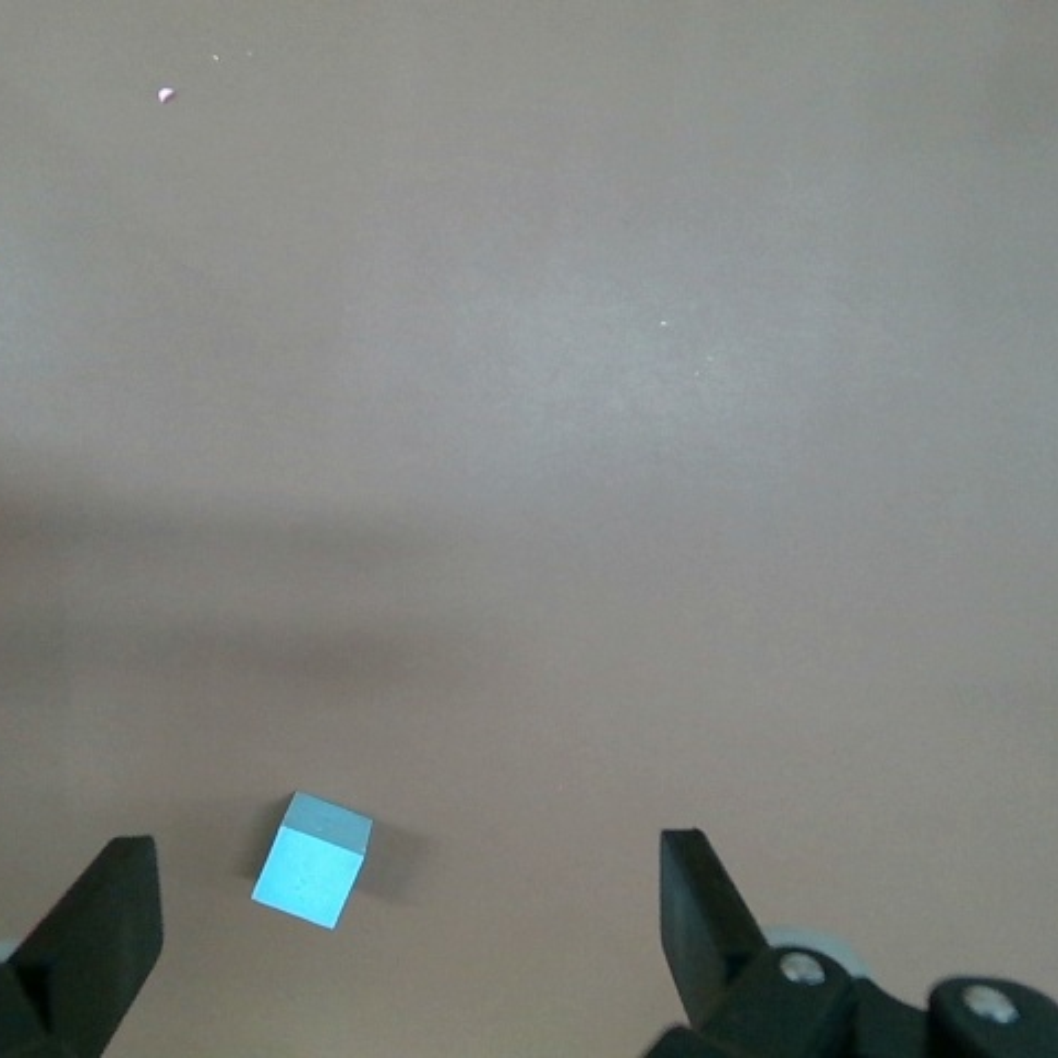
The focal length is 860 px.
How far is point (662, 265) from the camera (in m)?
0.592
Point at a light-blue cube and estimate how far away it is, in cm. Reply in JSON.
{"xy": [318, 849], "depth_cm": 58.1}
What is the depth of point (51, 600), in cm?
61.8
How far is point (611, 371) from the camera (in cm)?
60.0
